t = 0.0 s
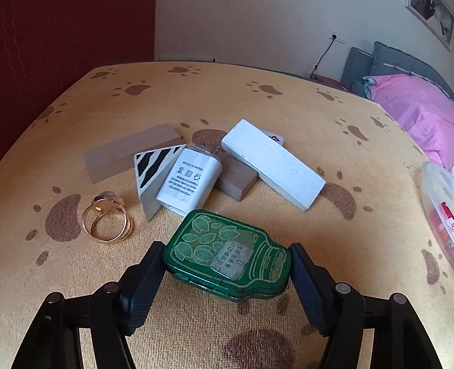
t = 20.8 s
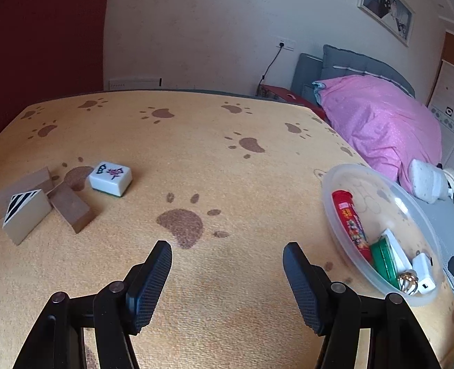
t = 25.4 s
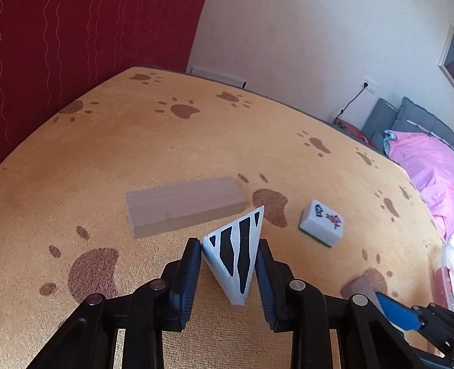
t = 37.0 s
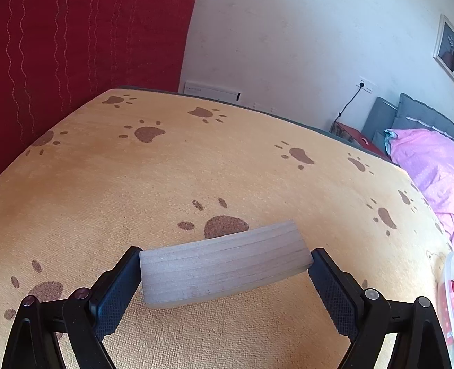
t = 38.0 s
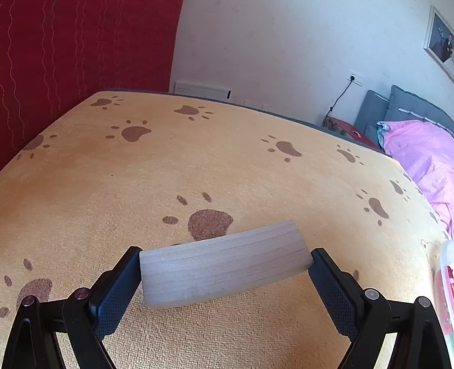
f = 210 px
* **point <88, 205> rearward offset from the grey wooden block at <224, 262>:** 2.1in
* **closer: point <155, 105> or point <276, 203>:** Point <276, 203>
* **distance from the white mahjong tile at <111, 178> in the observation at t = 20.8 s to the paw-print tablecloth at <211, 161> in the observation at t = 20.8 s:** 5.0in
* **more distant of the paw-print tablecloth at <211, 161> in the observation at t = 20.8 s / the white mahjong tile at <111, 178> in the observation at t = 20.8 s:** The paw-print tablecloth
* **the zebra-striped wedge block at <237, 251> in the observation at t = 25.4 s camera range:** 4.1in
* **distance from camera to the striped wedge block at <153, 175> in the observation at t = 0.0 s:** 5.2in
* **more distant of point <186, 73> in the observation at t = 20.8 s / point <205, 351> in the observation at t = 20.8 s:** Point <186, 73> in the observation at t = 20.8 s
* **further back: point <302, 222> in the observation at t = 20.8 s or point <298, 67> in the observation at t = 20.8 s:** Point <298, 67> in the observation at t = 20.8 s
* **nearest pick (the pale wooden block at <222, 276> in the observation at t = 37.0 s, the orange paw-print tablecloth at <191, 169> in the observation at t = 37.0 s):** The pale wooden block
